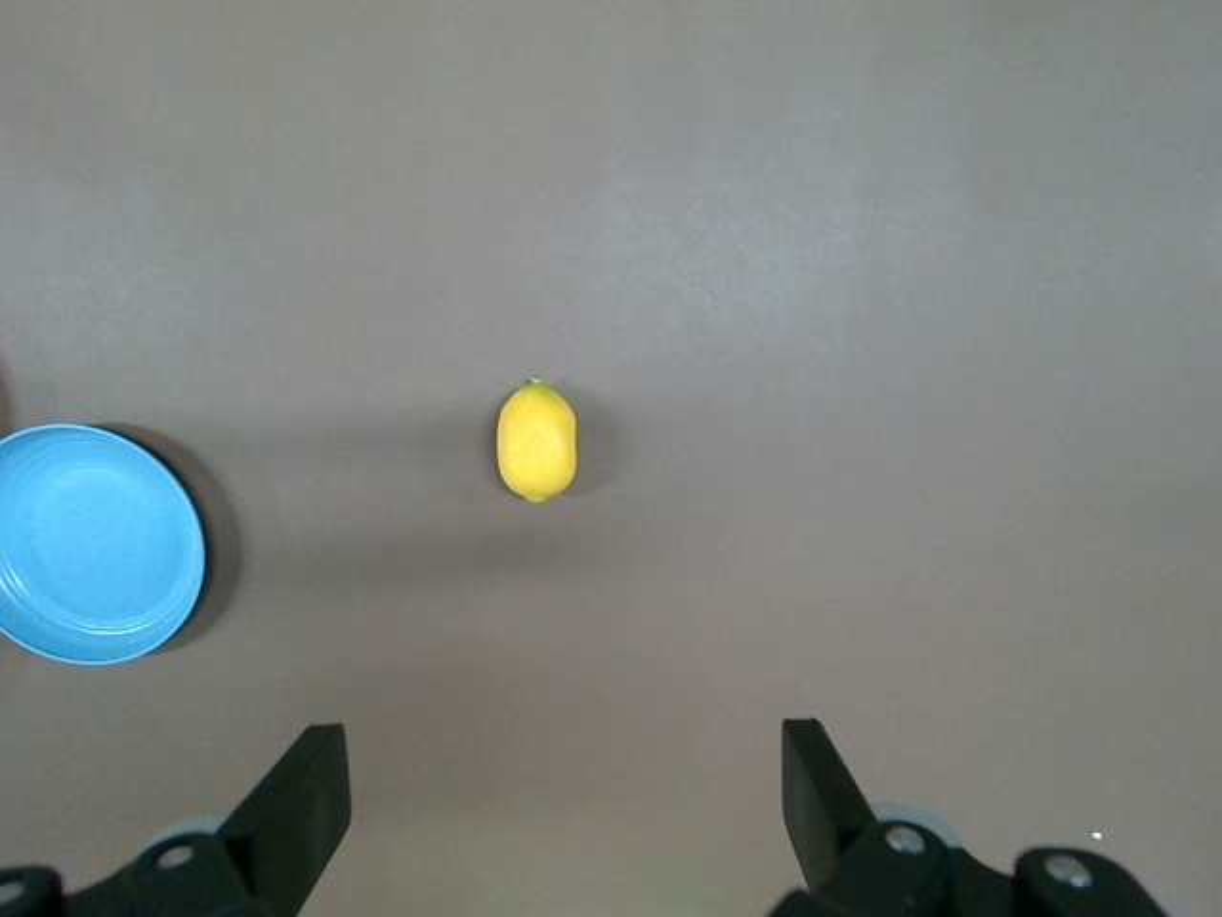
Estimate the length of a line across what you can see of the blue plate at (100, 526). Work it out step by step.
Physical span ~ 19.6 cm
Opposite edges: (102, 430), (102, 663)
Span in the image = 663 - 430 = 233 px
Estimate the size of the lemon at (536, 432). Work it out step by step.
Physical span ~ 9.4 cm
Opposite edges: (536, 377), (536, 501)
Span in the image = 501 - 377 = 124 px
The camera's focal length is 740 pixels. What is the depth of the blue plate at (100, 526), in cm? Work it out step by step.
Distance from the camera = focal length * physical span / span in the image = 740 * 19.6 / 233 = 62.2 cm
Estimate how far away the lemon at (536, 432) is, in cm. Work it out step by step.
Distance from the camera = focal length * physical span / span in the image = 740 * 9.4 / 124 = 56.1 cm
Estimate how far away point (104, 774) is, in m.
0.652
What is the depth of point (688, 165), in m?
0.553
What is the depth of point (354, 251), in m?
0.566
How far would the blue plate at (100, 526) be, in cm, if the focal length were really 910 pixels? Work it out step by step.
Distance from the camera = focal length * physical span / span in the image = 910 * 19.6 / 233 = 76.5 cm
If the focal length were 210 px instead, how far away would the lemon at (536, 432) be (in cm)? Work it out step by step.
Distance from the camera = focal length * physical span / span in the image = 210 * 9.4 / 124 = 15.9 cm
